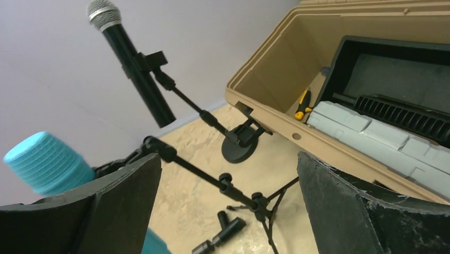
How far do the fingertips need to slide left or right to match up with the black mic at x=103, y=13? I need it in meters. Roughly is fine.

Left by 0.19 m.

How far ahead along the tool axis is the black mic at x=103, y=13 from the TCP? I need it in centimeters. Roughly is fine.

30 cm.

